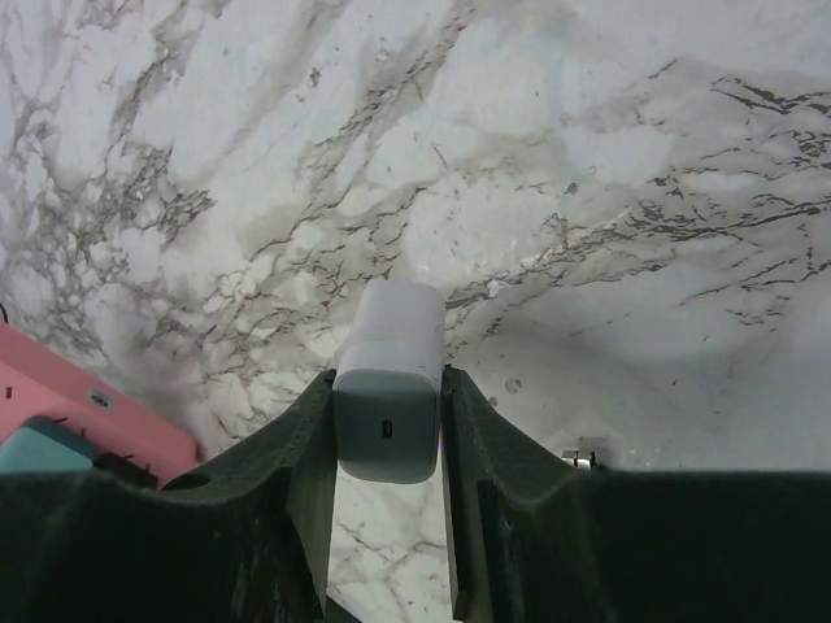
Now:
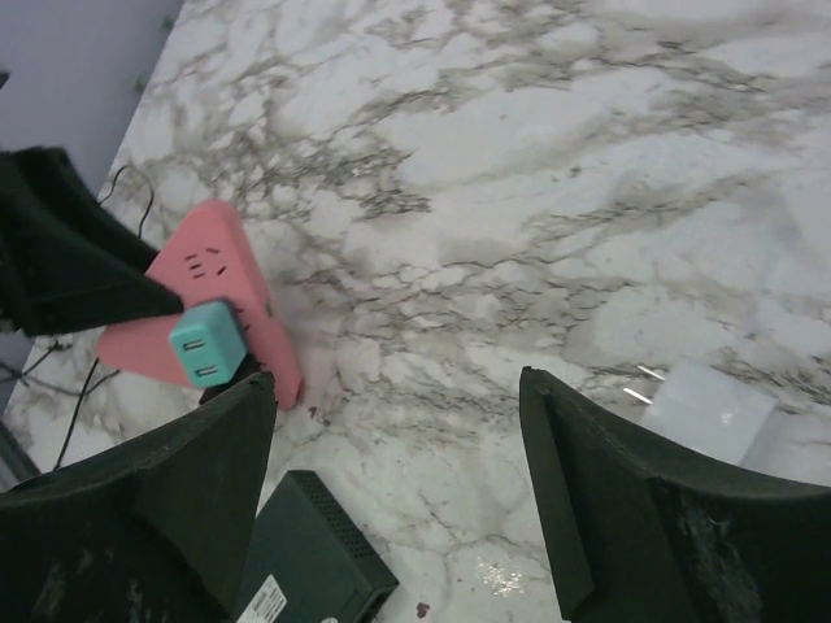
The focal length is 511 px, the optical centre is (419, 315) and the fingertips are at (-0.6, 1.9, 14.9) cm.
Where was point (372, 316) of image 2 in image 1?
[218, 347]
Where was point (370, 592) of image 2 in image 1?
out of view
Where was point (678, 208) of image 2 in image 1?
[431, 61]
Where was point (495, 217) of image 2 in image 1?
[269, 177]
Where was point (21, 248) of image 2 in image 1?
out of view
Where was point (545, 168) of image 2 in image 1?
[287, 89]
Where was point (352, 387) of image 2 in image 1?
[237, 432]
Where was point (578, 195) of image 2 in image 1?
[329, 105]
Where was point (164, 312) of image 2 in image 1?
out of view
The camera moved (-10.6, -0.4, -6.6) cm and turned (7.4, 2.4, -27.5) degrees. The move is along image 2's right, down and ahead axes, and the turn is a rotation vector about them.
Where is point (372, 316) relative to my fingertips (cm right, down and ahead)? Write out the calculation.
Match in image 1: (218, 347)
Lens distortion: small
Without the rotation = (218, 347) rotated by (-7.4, -2.4, 27.5) degrees = (185, 308)
Parallax in x = 185 − 372 = -187 px
Pixels from centre = 185 − 419 = -234 px
Depth = (focal length × move right − pixels from centre × move ahead) / parallax = (511 × (-10.6) − (-234) × (-6.6)) / (-187) = (-5416.6 − 1544.4) / (-187) = -6961 / (-187) = 37.2 cm
Right of the camera = (x − centre x) × depth / focal length = (372 − 419) × 37.2 / 511 = -3.4 cm
Down from the camera = (y − centre y) × depth / focal length = (316 − 315) × 37.2 / 511 = 0.1 cm
Offset = (right, down, depth) − fingertips = (-3.4, 0.1, 37.2) − (-0.6, 1.9, 14.9) = (-2.8, -1.8, 22.3) cm
If I closed now, would that point be between the fingertips? no
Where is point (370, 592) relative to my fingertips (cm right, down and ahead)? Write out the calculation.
Match in image 1: out of view, so can't triangulate
Depth ≈ 28.4 cm
Right of the camera ≈ -2.7 cm
Down from the camera ≈ 15.6 cm
Offset = (right, down, depth) − fingertips = (-2.7, 15.6, 28.4) − (-0.6, 1.9, 14.9) = (-2.1, 13.7, 13.5) cm
If I closed now, would that point be between the fingertips? no
